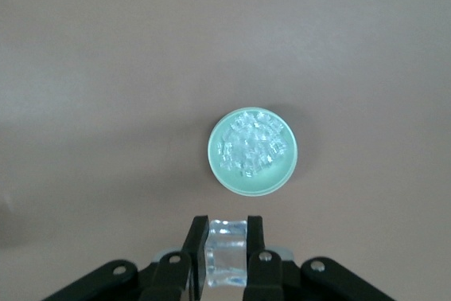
Before I do anything, I need to know how wide the round mint-green bowl is.
A) 0.06 m
B) 0.13 m
=> B
Say the depth of the round mint-green bowl.
A) 0.18 m
B) 0.48 m
C) 0.30 m
D) 0.11 m
=> B
